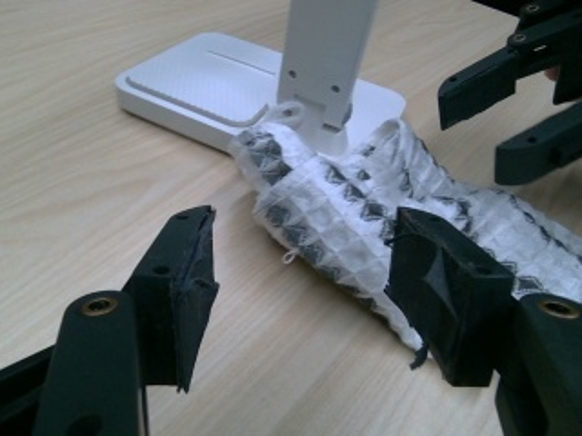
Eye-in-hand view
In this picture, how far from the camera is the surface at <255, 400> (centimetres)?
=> 14.2 cm
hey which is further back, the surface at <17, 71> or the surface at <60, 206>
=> the surface at <17, 71>
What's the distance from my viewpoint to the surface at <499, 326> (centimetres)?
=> 7.4 cm
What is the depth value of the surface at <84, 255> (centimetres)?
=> 17.3 cm
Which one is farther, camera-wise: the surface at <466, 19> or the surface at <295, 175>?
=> the surface at <466, 19>
